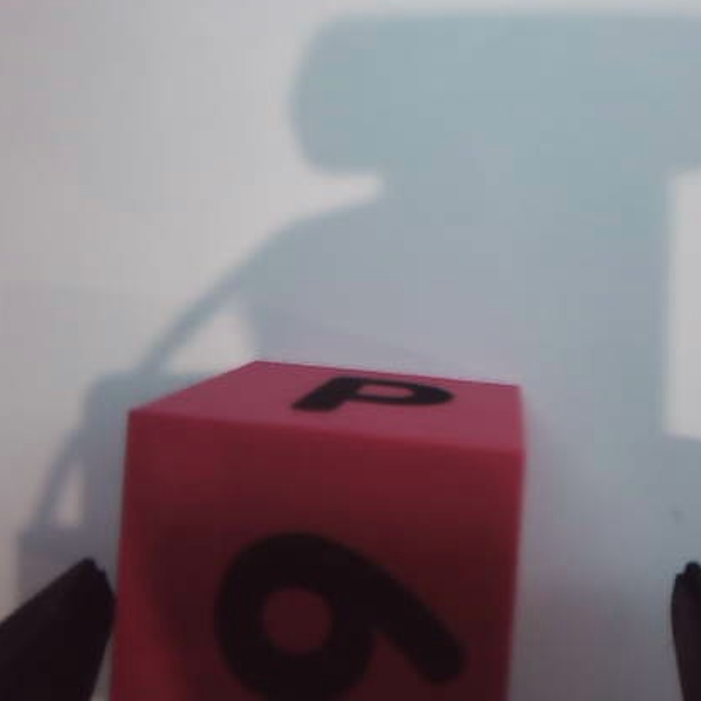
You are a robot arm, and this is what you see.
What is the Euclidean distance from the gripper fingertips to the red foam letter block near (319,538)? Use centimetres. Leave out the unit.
1.1
